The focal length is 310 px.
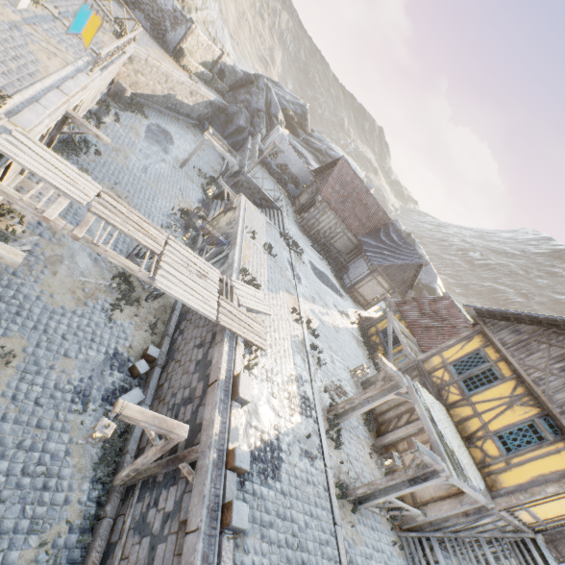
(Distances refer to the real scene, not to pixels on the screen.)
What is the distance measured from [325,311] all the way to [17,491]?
566 inches

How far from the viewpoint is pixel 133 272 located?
25.1 feet

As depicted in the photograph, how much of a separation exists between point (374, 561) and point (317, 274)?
15508 millimetres

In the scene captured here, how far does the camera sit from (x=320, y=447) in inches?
373

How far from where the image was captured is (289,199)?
29.2 metres

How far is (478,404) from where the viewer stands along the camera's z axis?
11331 mm

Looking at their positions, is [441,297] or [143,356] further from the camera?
[441,297]

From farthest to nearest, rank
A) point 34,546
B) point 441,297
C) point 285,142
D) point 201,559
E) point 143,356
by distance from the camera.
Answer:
point 285,142
point 441,297
point 143,356
point 34,546
point 201,559

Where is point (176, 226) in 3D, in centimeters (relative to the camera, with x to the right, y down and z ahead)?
(-599, -315, 1726)

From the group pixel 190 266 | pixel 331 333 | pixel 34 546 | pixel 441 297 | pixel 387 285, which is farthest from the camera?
pixel 387 285

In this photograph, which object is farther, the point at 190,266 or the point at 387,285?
the point at 387,285

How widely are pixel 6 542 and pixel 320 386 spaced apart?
9241mm

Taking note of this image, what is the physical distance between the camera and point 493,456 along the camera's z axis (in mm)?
10100

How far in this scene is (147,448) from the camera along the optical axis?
25.7 feet

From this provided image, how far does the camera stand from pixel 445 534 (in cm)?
1015

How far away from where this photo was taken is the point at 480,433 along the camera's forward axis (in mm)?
10715

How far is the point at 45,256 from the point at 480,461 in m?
15.9

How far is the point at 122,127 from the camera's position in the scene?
19393 mm

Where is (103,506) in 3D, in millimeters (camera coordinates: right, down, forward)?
(-4215, 5275, 6984)

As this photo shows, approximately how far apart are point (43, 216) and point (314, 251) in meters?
20.0

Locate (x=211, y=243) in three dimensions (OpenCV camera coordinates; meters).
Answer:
(-3.11, -1.70, 13.48)

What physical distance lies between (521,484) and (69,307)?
14.8 meters

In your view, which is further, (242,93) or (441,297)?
(242,93)
